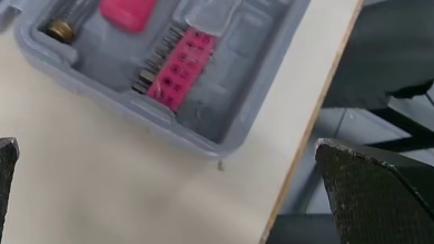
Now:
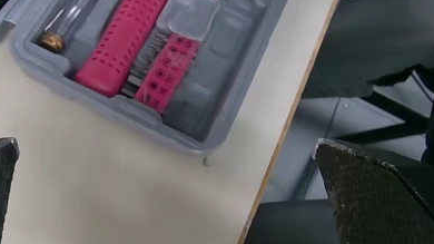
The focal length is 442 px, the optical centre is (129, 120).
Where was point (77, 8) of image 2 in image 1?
out of view
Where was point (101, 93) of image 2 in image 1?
[111, 87]
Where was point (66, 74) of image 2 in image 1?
[73, 65]
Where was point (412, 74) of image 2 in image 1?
[430, 88]
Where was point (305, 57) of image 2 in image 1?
[328, 59]
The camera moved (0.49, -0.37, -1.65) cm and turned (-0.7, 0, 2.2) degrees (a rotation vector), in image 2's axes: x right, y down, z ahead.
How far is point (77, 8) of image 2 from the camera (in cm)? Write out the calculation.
In image 1: out of view, so can't triangulate
Depth ≈ 24.3 cm
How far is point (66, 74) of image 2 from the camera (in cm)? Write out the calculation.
In image 1: (73, 65)
Lens distortion: small
With the camera's turn undone = (73, 65) rotated by (0.7, 0, -2.2) degrees = (71, 62)
Shift in y = 62 - 74 = -12 px
Pixels from centre = 62 - 120 = -58 px
Depth = (focal length * move down - pixels from centre * move ahead) / shift = (442 * (-0.37) - (-58) * (-1.65)) / (-12) = (-163.54 - 95.7) / (-12) = -259.24 / (-12) = 21.6 cm
